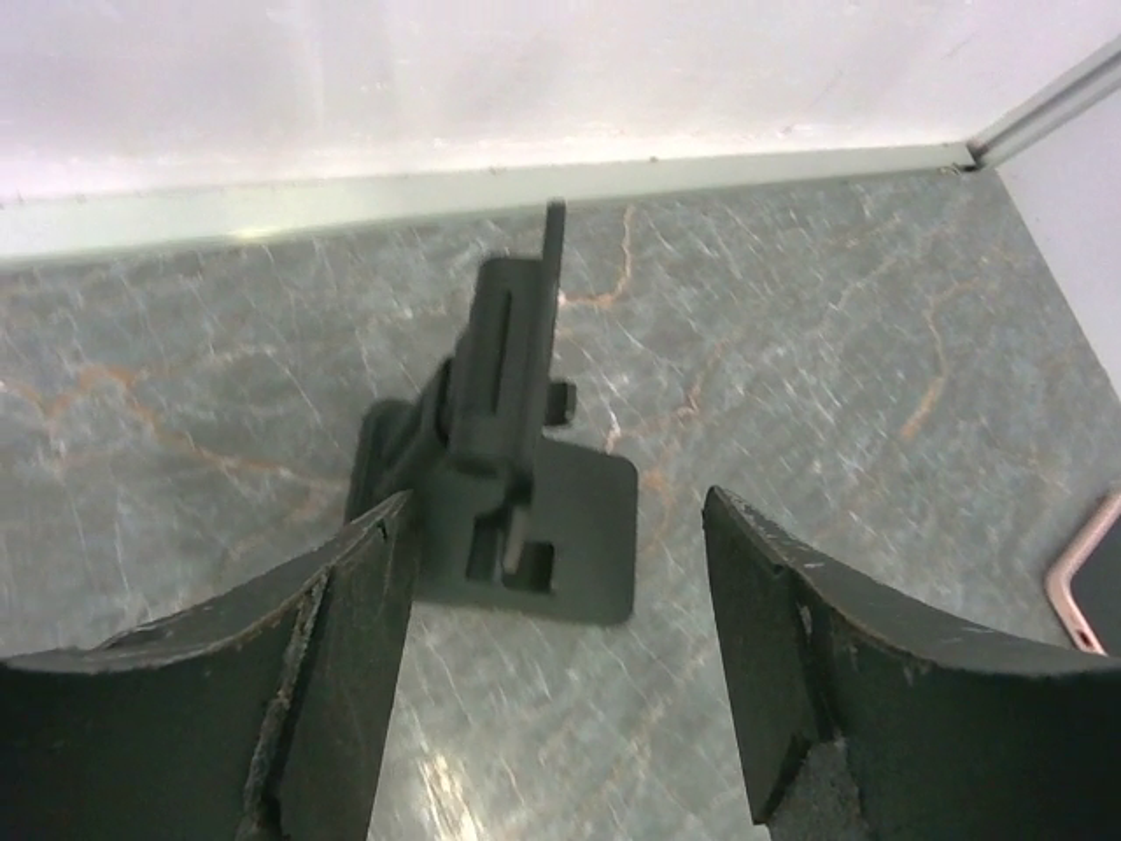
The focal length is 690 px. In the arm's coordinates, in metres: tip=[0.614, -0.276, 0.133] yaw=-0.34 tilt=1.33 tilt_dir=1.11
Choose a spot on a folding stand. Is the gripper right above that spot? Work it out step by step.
Folding stand: at (515, 538)
Where the gripper would land: (475, 562)
Offset right in the image ~ 0.008 m
Offset up in the image ~ 0.005 m
Image right, in the arm's axes = (cos(yaw), sin(yaw)) = (cos(-0.34), sin(-0.34)) = (0.943, -0.333)
Image up, in the arm's axes = (-sin(yaw), cos(yaw)) = (0.333, 0.943)
Move = offset right * image right + offset up * image up = 0.008 * (0.943, -0.333) + 0.005 * (0.333, 0.943) = (0.009, 0.002) m
Goal = tip + move = (0.614, -0.276) + (0.009, 0.002) = (0.623, -0.274) m
Length of the move = sqrt(0.009**2 + 0.002**2) = 0.009 m
Lined up (within 0.02 m)? 0.009 < 0.02, so yes
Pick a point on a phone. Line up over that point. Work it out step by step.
Phone: at (1083, 579)
Where the gripper would land: (475, 562)
Offset right in the image ~ 0.418 m
Offset up in the image ~ 0.043 m, after correcting for the viewing angle (in raw pixels, the point is below the landing spot)
Image right, in the arm's axes = (cos(yaw), sin(yaw)) = (cos(-0.34), sin(-0.34)) = (0.943, -0.333)
Image up, in the arm's axes = (-sin(yaw), cos(yaw)) = (0.333, 0.943)
Move = offset right * image right + offset up * image up = 0.418 * (0.943, -0.333) + 0.043 * (0.333, 0.943) = (0.408, -0.099) m
Goal = tip + move = (0.614, -0.276) + (0.408, -0.099) = (1.022, -0.375) m
Length of the move = sqrt(0.408**2 + (-0.099)**2) = 0.420 m
Lined up before the move (within 0.02 m)? 0.420 >= 0.02, so no
